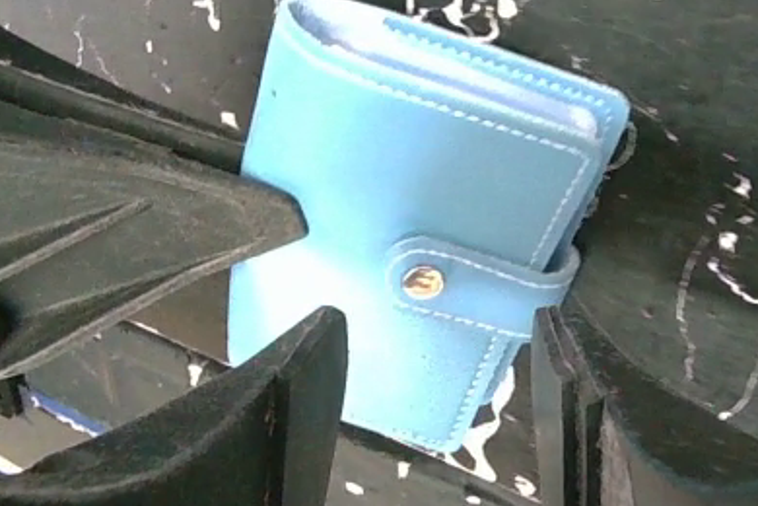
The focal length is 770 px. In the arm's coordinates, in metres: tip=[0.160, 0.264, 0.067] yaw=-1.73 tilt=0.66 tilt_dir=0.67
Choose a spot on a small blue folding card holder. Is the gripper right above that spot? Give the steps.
Small blue folding card holder: at (442, 158)
Where the gripper would land: (503, 259)
Offset right in the picture ~ -0.011 m
Offset up in the picture ~ 0.025 m
Picture right, in the arm's axes = (cos(yaw), sin(yaw)) = (cos(-1.73), sin(-1.73)) = (-0.159, -0.987)
Picture up, in the arm's axes = (-sin(yaw), cos(yaw)) = (0.987, -0.159)
Move = offset right * picture right + offset up * picture up = -0.011 * (-0.159, -0.987) + 0.025 * (0.987, -0.159) = (0.026, 0.007) m
New position = tip + move = (0.160, 0.264) + (0.026, 0.007) = (0.186, 0.271) m
Length of the move = sqrt(0.026**2 + 0.007**2) = 0.027 m
Lined up (within 0.02 m)? 0.027 >= 0.02, so no
